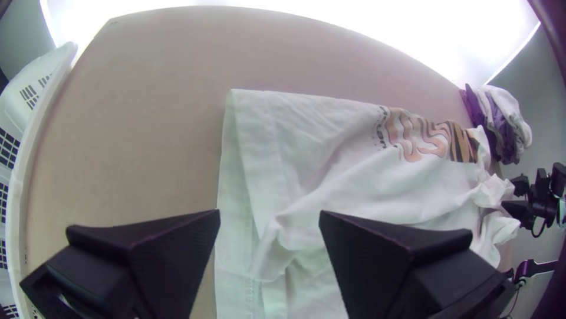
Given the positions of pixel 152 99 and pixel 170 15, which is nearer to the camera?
pixel 152 99

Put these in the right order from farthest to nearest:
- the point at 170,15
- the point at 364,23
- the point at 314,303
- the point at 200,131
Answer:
the point at 364,23 → the point at 170,15 → the point at 200,131 → the point at 314,303

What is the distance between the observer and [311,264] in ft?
0.489

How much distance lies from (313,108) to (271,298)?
0.542 ft

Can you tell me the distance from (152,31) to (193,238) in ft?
0.986

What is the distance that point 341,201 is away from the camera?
5.68 inches

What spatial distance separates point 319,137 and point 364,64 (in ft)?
0.696

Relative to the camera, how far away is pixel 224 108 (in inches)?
7.42

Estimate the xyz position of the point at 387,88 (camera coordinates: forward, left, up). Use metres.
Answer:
(0.268, -0.189, 0.118)

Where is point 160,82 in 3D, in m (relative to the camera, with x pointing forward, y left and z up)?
(0.185, 0.117, 0.087)

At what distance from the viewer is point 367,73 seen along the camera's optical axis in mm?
269

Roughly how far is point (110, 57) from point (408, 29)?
2.205 feet

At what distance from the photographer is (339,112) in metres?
0.186

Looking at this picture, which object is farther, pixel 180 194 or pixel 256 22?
pixel 256 22

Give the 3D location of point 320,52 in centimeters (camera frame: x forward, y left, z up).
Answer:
(26.1, -7.6, 16.3)

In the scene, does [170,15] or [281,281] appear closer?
[281,281]

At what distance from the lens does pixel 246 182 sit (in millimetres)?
166

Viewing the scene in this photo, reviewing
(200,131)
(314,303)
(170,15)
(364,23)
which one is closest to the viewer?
(314,303)

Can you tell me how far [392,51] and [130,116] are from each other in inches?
19.65

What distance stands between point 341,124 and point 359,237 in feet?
0.446

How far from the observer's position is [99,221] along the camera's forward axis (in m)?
0.123

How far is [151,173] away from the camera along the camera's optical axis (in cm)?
15.1

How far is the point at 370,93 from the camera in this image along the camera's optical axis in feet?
0.820
